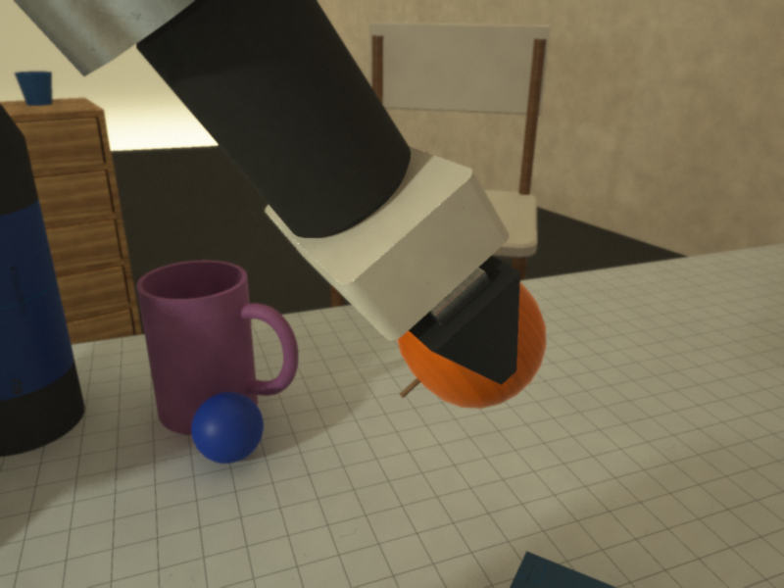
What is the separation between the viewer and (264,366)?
48.8 centimetres

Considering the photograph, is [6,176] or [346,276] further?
[6,176]

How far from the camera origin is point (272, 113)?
0.565ft

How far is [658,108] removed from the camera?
2.47 meters

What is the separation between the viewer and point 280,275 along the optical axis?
2.24 meters

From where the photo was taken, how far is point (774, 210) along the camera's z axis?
217.8 centimetres

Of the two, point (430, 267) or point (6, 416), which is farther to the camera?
point (6, 416)

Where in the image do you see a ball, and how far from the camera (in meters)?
(227, 427), 0.359 meters

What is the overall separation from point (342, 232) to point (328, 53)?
0.06m

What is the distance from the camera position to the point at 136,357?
0.50 meters

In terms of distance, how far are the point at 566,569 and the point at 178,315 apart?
9.92 inches

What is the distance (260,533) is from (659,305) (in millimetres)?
446

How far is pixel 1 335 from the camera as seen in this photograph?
357mm

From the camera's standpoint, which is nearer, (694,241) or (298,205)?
(298,205)

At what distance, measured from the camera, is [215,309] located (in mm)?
377

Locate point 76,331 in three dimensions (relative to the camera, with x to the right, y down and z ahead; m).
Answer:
(-0.824, 0.099, 1.619)

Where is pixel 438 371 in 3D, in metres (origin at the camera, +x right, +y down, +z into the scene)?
(0.018, 0.030, 0.240)

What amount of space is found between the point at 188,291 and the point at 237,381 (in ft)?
0.25
